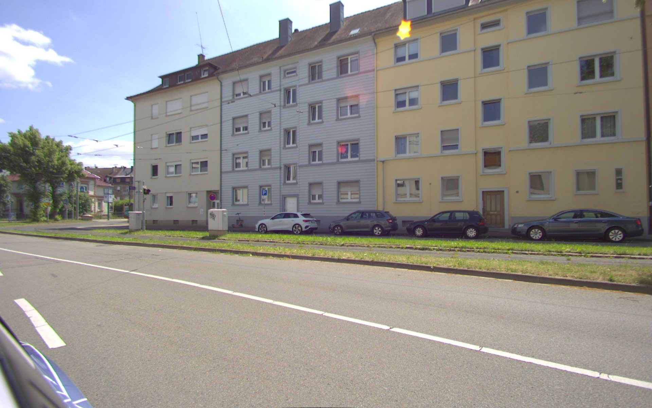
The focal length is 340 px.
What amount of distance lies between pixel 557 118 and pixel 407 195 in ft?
30.5

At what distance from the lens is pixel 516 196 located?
64.8 ft

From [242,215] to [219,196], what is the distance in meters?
3.19

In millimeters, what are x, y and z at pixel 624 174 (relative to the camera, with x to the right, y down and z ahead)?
(15674, -1396, 17507)

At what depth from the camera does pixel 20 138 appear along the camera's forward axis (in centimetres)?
4258

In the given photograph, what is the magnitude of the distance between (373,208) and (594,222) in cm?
1223

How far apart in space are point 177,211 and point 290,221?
54.5ft

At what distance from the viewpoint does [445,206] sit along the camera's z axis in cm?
2154

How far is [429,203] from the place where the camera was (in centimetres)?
2201

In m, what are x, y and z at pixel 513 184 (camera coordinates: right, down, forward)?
(11.27, -1.05, 19.79)

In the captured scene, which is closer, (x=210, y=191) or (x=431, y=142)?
(x=431, y=142)

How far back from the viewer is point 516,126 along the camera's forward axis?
65.0ft

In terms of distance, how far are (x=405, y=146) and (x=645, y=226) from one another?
42.8 ft

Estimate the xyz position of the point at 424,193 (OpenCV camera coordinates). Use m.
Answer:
(6.79, -0.61, 22.15)

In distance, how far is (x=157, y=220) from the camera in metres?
34.4

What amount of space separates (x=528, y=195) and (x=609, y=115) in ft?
18.1

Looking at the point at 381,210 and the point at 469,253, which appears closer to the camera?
the point at 469,253

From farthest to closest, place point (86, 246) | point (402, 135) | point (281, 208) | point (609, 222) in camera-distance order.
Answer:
point (281, 208)
point (402, 135)
point (86, 246)
point (609, 222)

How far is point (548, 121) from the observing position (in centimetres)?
1916

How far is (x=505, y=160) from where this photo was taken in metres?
20.1

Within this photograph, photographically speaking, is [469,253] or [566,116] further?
[566,116]

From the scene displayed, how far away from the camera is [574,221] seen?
14931 mm

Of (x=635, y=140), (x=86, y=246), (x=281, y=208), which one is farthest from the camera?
(x=281, y=208)
